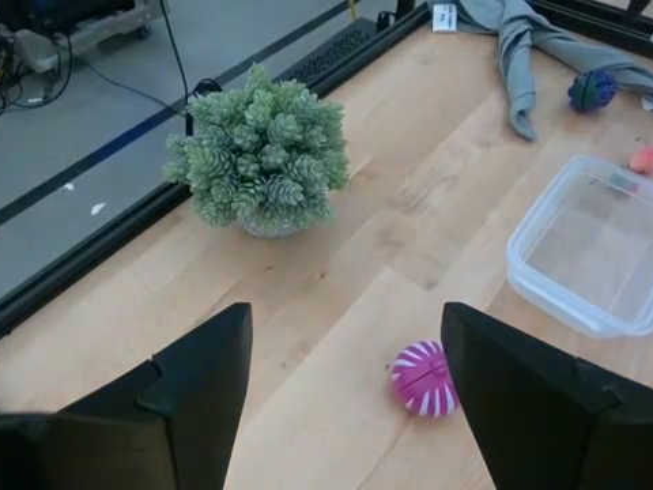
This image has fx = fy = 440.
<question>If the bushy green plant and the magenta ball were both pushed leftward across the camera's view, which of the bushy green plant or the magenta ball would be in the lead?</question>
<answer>the bushy green plant</answer>
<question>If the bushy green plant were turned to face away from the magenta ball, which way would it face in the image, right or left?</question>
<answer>left</answer>
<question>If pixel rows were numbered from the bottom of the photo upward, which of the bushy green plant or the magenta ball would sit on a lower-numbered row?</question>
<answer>the magenta ball</answer>
